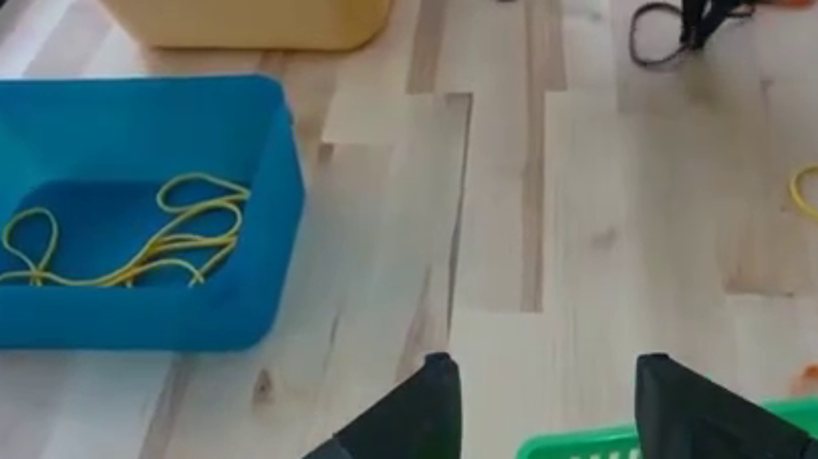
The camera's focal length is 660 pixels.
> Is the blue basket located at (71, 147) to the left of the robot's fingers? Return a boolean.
True
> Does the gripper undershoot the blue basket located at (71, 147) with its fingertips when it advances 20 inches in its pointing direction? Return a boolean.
False
